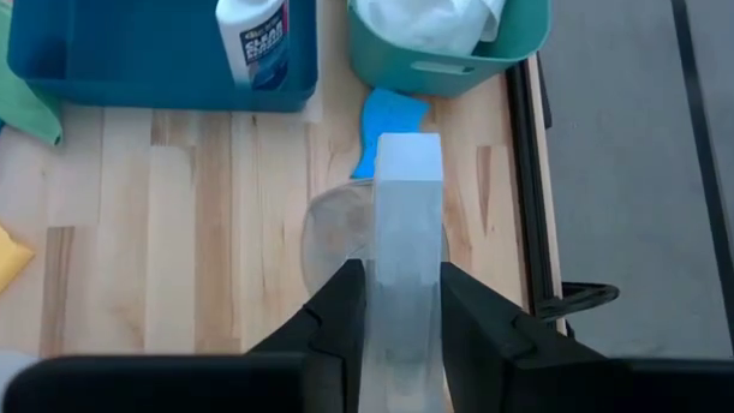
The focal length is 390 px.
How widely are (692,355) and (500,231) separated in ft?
5.200

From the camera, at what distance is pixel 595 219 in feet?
4.833

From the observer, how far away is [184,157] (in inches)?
15.53

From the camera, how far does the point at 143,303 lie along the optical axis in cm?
36.7

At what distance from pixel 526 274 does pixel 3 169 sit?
0.544 metres

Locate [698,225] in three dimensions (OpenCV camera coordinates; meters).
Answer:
(1.342, 0.076, 1.576)

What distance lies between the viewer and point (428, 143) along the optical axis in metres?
0.099

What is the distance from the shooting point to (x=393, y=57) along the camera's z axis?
35.4cm

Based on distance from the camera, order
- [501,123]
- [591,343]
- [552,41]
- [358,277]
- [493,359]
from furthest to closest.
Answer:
[552,41] → [591,343] → [501,123] → [358,277] → [493,359]

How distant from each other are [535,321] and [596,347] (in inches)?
63.77

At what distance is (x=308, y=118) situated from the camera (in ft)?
1.400

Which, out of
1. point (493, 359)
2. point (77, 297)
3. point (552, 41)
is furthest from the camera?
point (552, 41)

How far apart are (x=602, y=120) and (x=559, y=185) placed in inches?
13.87

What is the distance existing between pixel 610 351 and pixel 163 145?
1597 millimetres

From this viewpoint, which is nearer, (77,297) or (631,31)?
(77,297)

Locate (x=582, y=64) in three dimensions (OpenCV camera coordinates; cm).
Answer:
(86.4, -57.2, 157.0)

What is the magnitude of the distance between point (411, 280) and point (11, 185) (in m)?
0.436

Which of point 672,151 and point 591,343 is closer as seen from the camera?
point 591,343

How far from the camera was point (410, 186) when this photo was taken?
0.090 metres

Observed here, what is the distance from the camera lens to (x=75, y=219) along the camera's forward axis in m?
0.365

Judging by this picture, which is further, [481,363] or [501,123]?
[501,123]

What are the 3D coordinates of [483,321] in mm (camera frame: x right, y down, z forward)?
(21, 21, 70)

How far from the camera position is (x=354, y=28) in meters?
0.359
